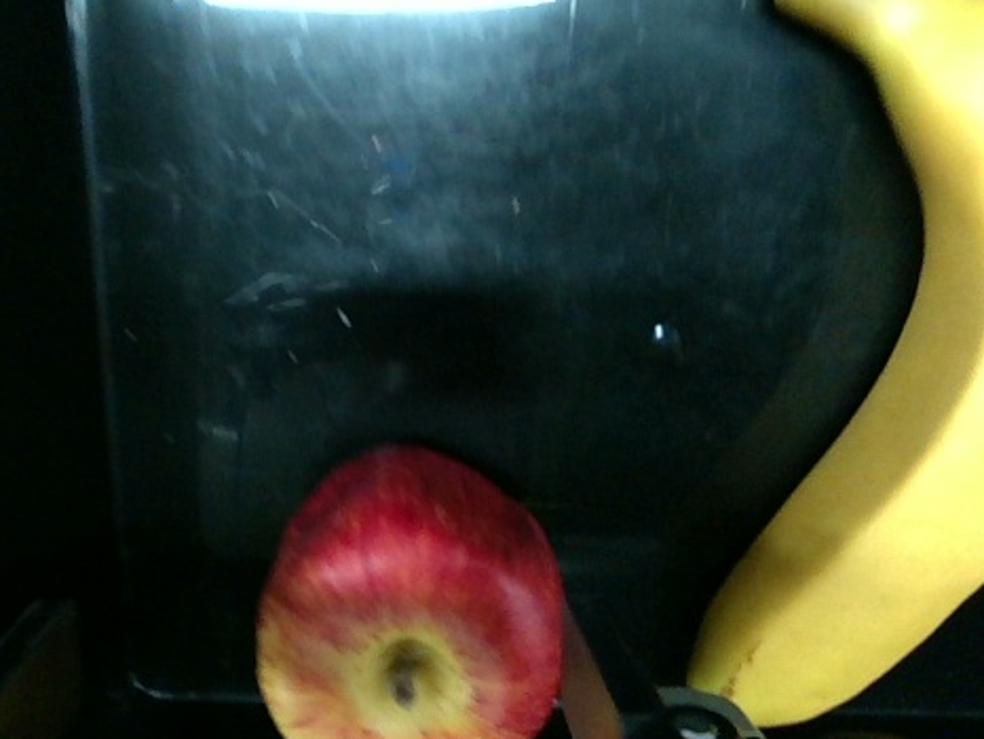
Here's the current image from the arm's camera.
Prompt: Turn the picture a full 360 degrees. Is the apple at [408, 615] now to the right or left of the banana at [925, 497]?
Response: left

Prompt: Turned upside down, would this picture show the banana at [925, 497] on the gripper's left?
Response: yes

